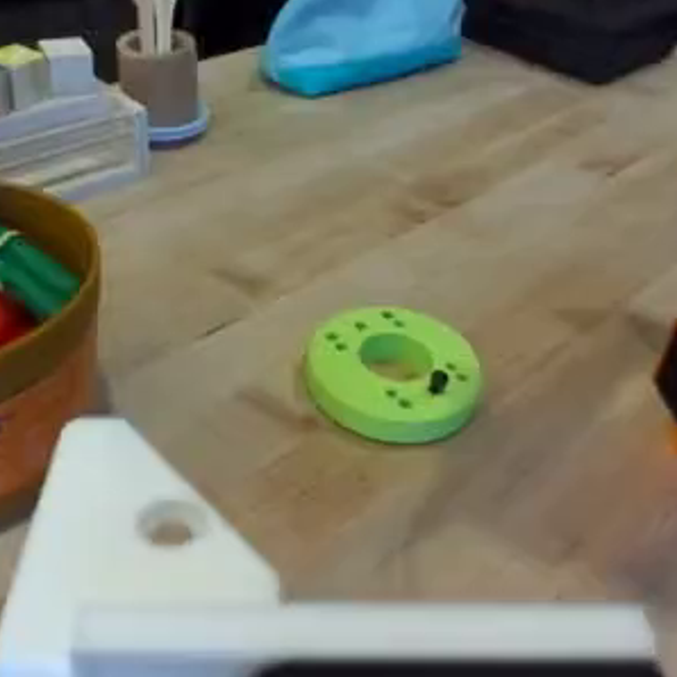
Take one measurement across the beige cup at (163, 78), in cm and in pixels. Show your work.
Physical size ≈ 5.5 cm
Edge pixels: (121, 81), (195, 77)
Apparent size = √((195 - 121)² + (81 - 77)²) = 74 px
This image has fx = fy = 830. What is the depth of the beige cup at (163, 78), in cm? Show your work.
Depth = focal length × physical size / apparent size = 830 × 5.5 / 74 = 61.7 cm
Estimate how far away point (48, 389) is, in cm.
31.1
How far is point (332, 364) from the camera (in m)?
0.41
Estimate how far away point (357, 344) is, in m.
0.42
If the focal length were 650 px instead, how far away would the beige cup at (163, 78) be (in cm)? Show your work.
Depth = focal length × physical size / apparent size = 650 × 5.5 / 74 = 48.3 cm
